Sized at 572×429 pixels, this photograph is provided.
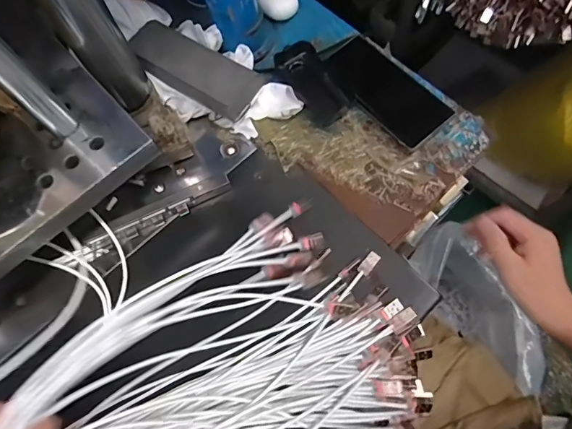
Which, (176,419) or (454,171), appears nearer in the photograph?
(176,419)

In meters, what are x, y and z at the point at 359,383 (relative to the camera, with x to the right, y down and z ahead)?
(0.066, 0.152, 0.365)

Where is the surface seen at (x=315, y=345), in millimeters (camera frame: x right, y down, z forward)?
(28, 119, 371)

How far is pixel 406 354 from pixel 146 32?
0.452 meters

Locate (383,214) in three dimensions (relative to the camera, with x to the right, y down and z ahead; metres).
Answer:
(0.106, 0.000, 0.436)

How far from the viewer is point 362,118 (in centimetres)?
47.5

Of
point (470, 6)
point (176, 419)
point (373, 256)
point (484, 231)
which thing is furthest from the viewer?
point (470, 6)

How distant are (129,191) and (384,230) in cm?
28.6

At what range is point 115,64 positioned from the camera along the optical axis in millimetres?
414

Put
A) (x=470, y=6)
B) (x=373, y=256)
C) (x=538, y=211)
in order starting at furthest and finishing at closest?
(x=538, y=211), (x=470, y=6), (x=373, y=256)

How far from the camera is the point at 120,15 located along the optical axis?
1.628 feet

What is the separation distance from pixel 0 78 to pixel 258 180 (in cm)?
24.7

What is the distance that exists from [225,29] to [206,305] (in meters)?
0.314

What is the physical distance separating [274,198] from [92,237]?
191mm

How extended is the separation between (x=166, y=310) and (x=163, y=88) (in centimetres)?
25.9

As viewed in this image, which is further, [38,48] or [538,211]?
[538,211]

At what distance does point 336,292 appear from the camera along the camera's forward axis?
1.315 ft

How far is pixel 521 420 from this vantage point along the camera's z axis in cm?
45.6

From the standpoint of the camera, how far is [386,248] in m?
0.424

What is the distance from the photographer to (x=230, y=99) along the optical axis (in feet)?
1.417

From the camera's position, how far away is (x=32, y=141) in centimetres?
36.5

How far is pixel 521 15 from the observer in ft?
1.891

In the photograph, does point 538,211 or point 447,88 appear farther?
point 447,88
